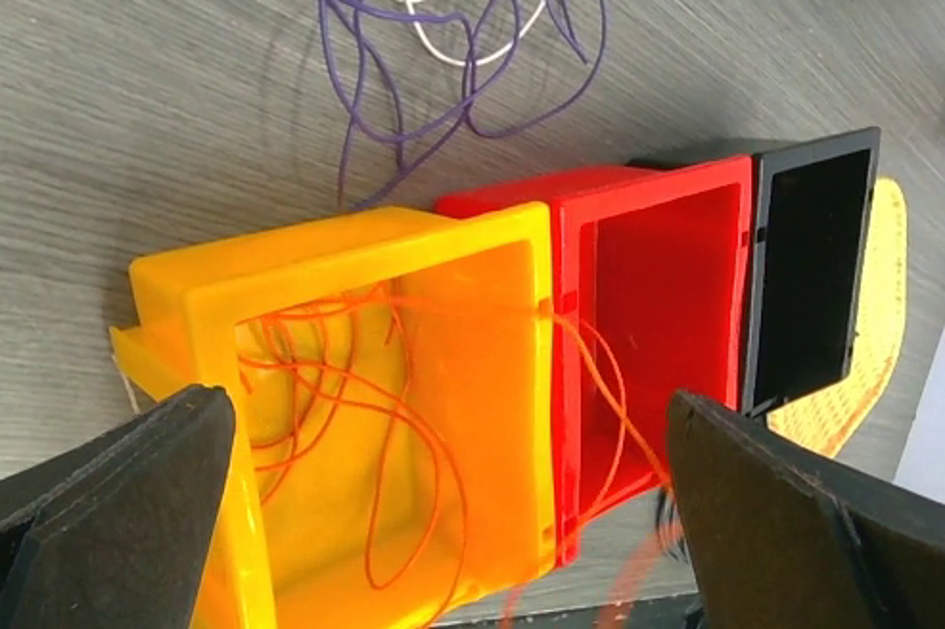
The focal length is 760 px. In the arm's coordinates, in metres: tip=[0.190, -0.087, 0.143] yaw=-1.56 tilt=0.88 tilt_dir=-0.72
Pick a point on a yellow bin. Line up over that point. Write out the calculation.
Yellow bin: pixel (213, 294)
Spot straight below the gripper: (191, 277)
Error right in the picture ≈ -0.024 m, ignoring height (the point only appears right of the landing spot because of the viewpoint)
Error up in the picture ≈ 0.013 m, ignoring height (the point only appears below the landing spot because of the viewpoint)
Picture right, in the arm's axes = (cos(yaw), sin(yaw)) = (cos(-1.56), sin(-1.56)) = (0.011, -1.000)
Picture up, in the arm's axes = (-sin(yaw), cos(yaw)) = (1.000, 0.011)
Move = error right * picture right + error up * picture up = -0.024 * (0.011, -1.000) + 0.013 * (1.000, 0.011) = (0.013, 0.024) m
Target = tip + move = (0.190, -0.087) + (0.013, 0.024) = (0.203, -0.063) m
Distance to move = sqrt(0.013^2 + 0.024^2) = 0.027 m
Lined up before moving (within 0.02 m)? 0.027 >= 0.02, so no
